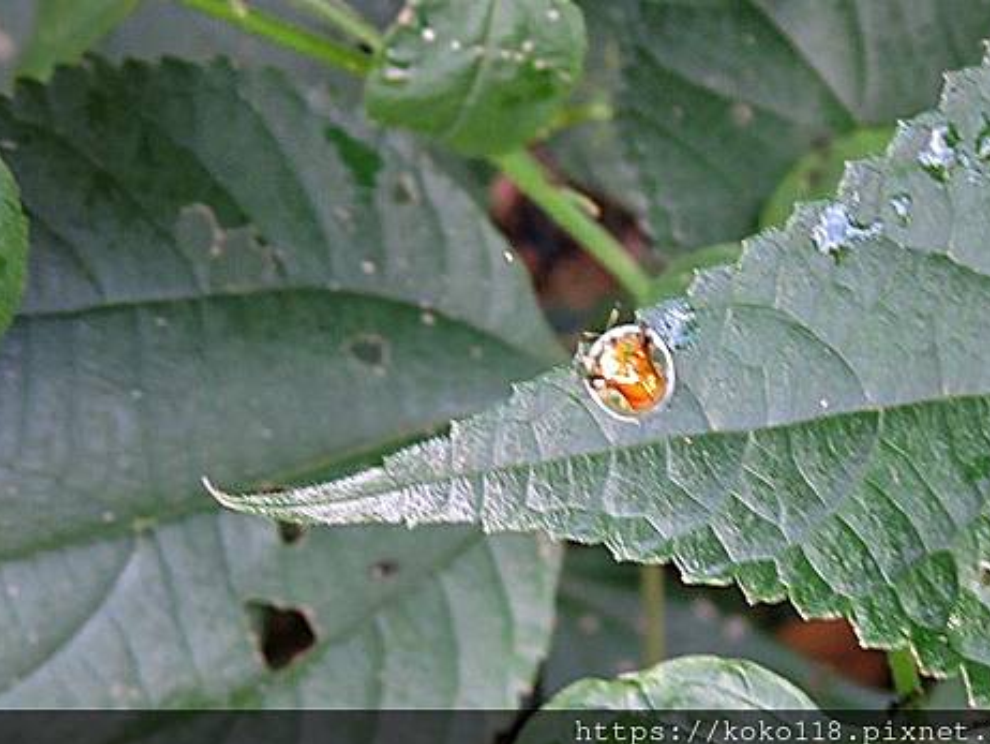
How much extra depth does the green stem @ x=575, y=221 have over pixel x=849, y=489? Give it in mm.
49
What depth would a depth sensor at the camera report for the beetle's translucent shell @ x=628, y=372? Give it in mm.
156
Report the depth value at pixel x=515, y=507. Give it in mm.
150
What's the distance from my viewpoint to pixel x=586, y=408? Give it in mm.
152
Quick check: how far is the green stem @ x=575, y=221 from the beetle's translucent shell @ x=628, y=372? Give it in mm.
50
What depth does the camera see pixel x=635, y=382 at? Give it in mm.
155
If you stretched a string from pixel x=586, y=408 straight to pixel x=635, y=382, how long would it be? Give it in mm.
5
